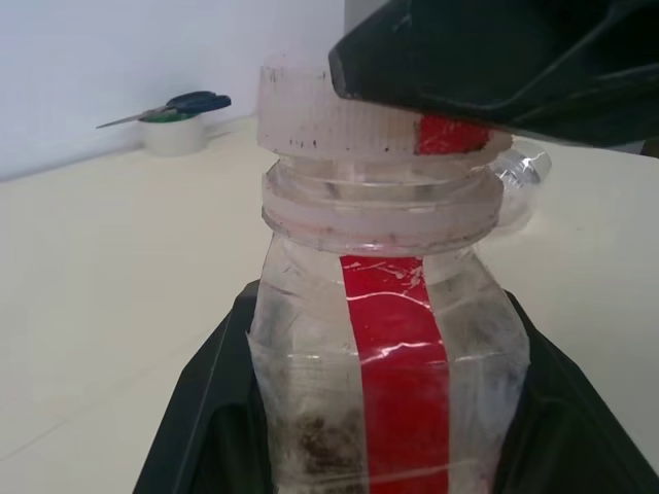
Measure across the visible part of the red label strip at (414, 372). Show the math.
Real span ≈ 1.2 cm
Edges: (363, 379), (447, 368)
Span in the image = √((447 − 363)² + (379 − 368)²) = 85 px
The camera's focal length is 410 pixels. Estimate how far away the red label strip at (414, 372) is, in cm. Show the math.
Depth = focal length × real span ÷ span in the image = 410 × 1.2 ÷ 85 = 5.8 cm
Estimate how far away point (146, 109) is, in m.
0.567
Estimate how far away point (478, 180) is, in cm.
6.2
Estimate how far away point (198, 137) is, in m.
0.550
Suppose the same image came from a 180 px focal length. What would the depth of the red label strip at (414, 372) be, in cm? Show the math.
Depth = focal length × real span ÷ span in the image = 180 × 1.2 ÷ 85 = 2.5 cm
